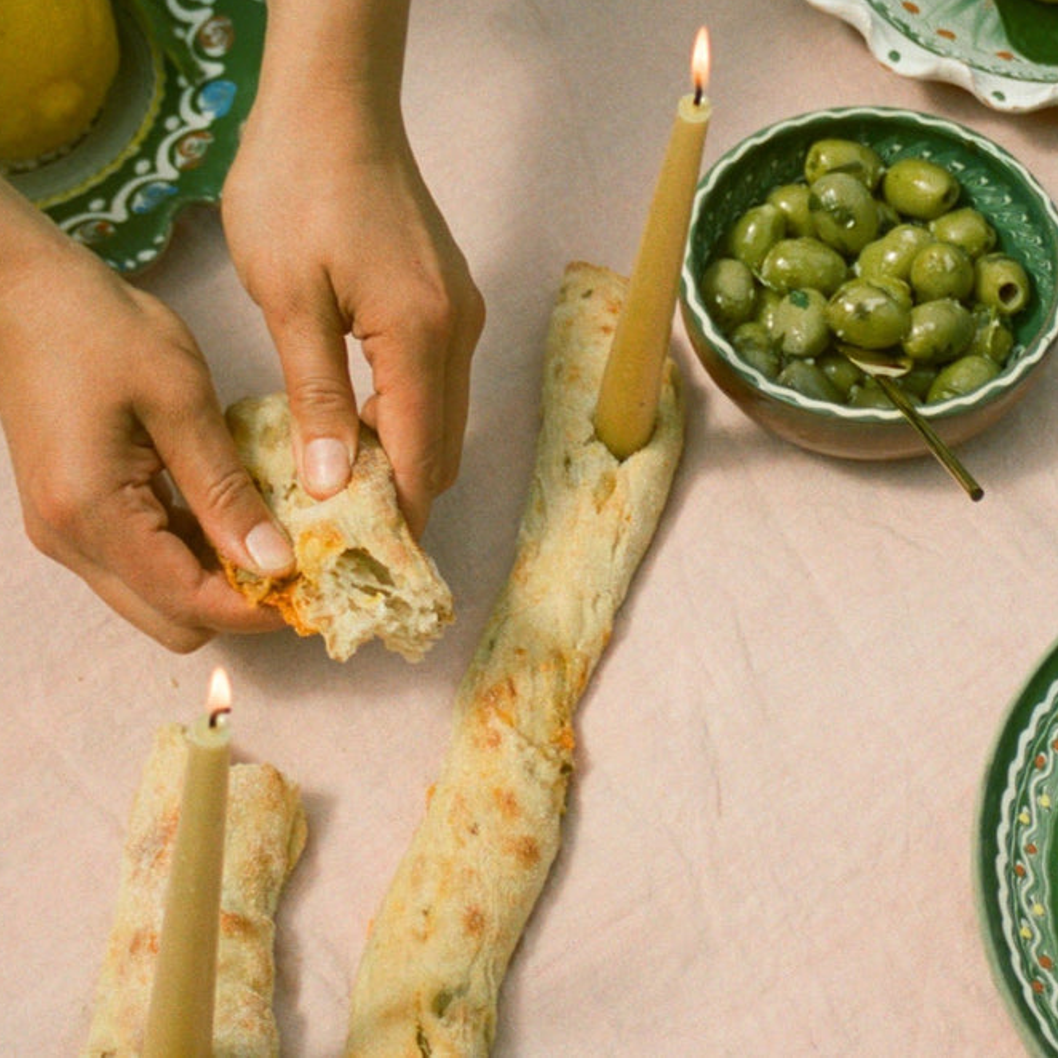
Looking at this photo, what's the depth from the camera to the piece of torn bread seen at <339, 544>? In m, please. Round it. about 0.79 meters
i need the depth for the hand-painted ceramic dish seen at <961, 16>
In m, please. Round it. about 0.98 meters
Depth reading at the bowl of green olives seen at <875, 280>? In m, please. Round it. about 0.87 meters
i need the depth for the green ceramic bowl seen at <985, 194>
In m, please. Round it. about 0.91 meters
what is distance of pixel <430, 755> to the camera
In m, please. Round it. about 0.82 meters
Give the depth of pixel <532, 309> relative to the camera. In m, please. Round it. about 0.91 meters
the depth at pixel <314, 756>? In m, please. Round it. about 0.82 meters
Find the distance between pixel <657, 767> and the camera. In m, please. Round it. about 0.82 meters
